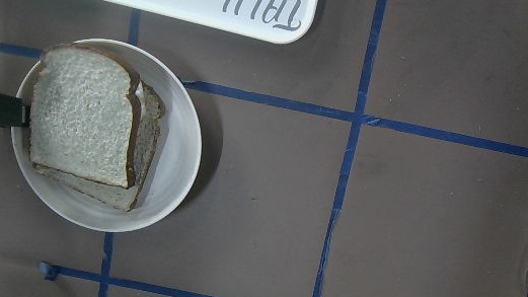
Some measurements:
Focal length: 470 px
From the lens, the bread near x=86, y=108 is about 45.7 centimeters away.
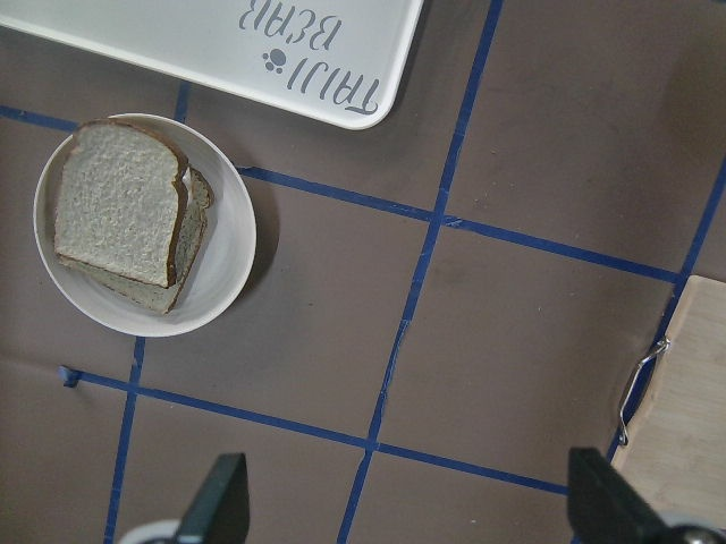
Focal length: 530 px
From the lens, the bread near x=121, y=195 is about 43.9 centimeters away.
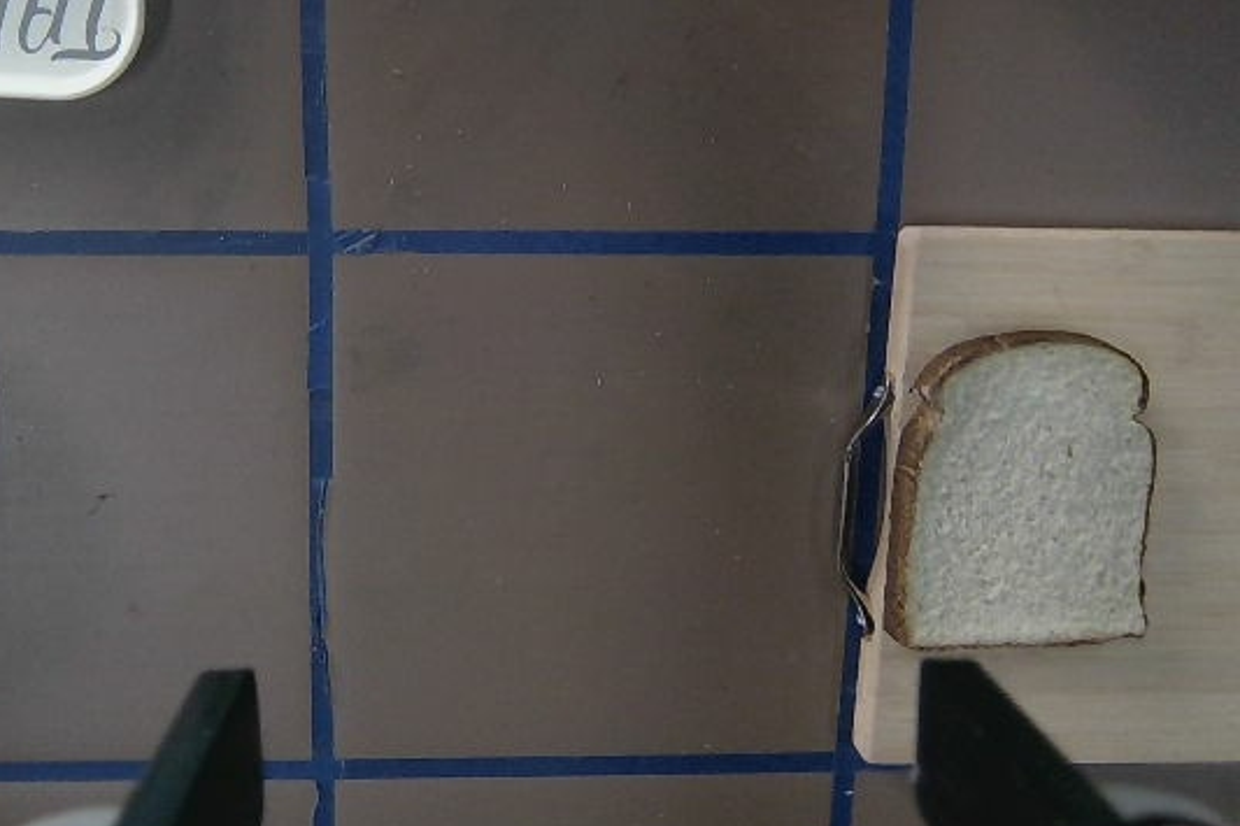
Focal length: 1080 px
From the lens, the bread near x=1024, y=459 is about 44.4 centimeters away.
